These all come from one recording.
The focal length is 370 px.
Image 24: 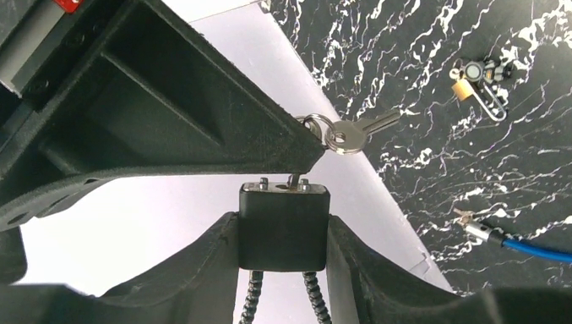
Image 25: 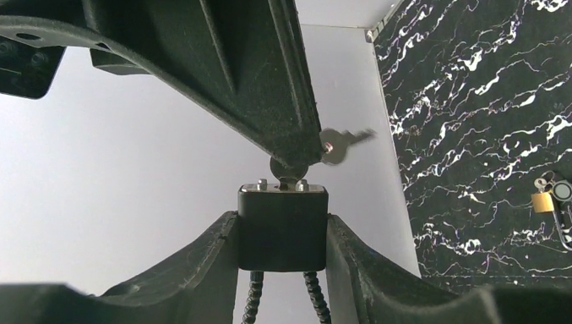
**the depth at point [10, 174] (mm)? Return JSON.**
{"result_mm": 689}

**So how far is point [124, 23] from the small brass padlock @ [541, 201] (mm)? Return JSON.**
{"result_mm": 552}

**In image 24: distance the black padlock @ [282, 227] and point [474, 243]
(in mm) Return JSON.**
{"result_mm": 643}

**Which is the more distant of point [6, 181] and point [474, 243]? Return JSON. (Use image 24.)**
{"result": "point [474, 243]"}

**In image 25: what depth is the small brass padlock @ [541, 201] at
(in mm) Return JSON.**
{"result_mm": 489}

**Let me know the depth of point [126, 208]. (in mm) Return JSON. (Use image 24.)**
{"result_mm": 744}

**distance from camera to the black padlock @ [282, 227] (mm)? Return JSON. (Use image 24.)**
{"result_mm": 132}

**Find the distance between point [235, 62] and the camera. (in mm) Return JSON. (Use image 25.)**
{"result_mm": 123}

